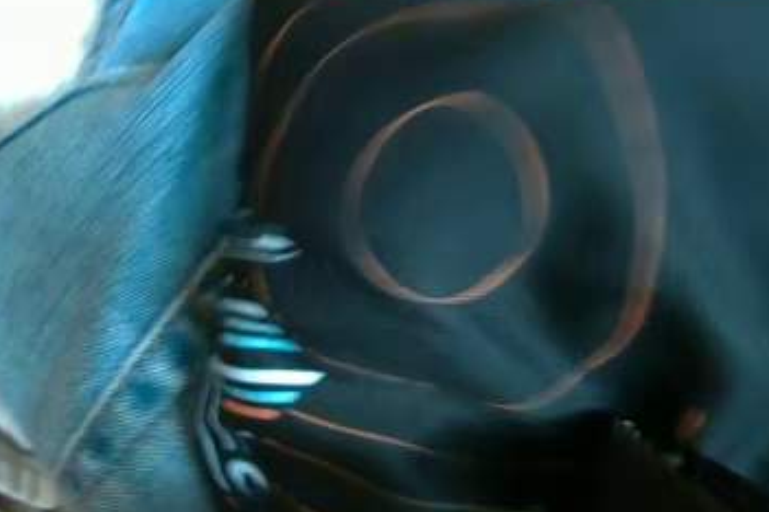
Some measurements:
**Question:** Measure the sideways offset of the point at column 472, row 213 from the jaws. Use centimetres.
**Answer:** 2.4 right

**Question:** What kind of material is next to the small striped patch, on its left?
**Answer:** Blue denim is next to the striped patch on its left.

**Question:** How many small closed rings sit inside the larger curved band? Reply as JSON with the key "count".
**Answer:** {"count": 1}

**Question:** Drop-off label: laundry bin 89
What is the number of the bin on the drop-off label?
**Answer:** The label says bin 89.

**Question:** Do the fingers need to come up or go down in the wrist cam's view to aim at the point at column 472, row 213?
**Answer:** up

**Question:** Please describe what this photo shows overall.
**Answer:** This is a blurry close view of what looks like cloth. Faded blue denim fills the left side, and a dark surface with brownish curved bands fills much of the rest. Between them is a small patch with white, bright blue and orange stripes.

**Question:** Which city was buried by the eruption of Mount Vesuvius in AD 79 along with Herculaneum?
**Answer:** Pompeii was buried along with Herculaneum.

